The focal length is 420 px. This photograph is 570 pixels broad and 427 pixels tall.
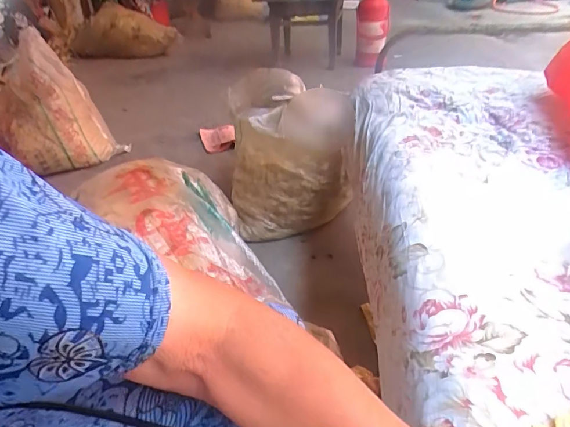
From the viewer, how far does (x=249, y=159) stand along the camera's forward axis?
1.010 m

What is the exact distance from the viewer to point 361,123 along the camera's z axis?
0.960m

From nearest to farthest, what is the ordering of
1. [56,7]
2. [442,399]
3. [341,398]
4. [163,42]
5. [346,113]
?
1. [341,398]
2. [442,399]
3. [346,113]
4. [163,42]
5. [56,7]

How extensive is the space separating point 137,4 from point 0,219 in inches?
92.41

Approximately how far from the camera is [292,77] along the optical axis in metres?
1.094

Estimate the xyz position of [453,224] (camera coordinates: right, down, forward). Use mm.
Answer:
(211, 13, 527)

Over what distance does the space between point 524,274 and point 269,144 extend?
2.224 feet

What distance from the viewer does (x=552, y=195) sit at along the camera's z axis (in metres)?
0.599

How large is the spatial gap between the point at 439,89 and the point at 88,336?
0.886 m

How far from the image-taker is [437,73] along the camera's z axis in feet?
3.142

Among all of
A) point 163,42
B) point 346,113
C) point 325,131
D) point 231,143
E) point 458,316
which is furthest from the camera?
point 163,42

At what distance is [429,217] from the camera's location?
55.3 centimetres

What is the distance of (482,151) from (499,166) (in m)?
0.050

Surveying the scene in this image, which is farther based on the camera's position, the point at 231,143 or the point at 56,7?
the point at 56,7

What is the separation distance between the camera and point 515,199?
0.593 meters

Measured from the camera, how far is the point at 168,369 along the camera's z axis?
0.769 ft

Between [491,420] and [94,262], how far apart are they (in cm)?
31.9

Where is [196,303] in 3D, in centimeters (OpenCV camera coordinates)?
(-4.9, 4.9, 23.0)

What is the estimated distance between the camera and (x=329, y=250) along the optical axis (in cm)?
104.1

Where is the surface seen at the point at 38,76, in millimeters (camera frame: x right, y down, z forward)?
(-722, -399, 1227)

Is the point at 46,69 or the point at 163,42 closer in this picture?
the point at 46,69

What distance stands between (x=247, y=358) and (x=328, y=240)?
84.3cm

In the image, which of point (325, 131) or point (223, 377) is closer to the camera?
point (223, 377)
